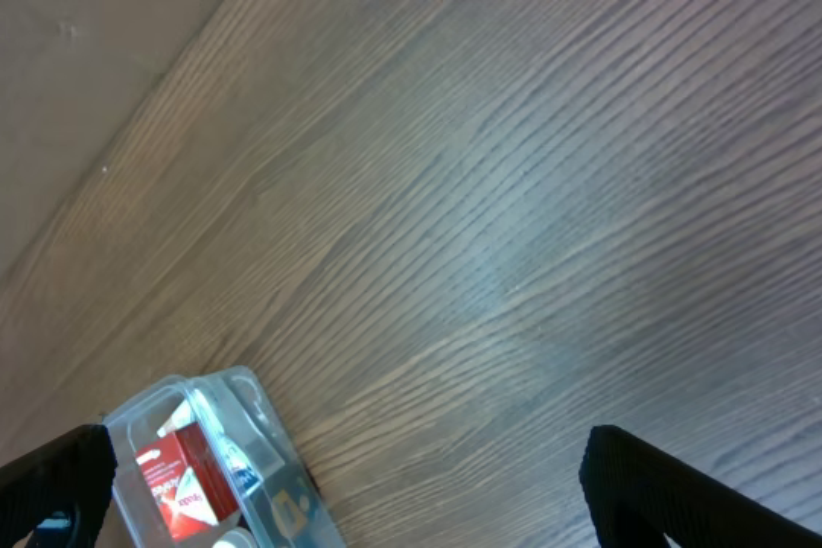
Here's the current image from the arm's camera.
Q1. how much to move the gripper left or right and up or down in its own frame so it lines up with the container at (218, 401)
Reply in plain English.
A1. Move 115 mm left and 225 mm down.

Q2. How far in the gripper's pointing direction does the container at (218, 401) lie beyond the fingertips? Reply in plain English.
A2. About 291 mm along the axis.

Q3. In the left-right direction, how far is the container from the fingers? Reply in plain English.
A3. Just about 115 mm left.

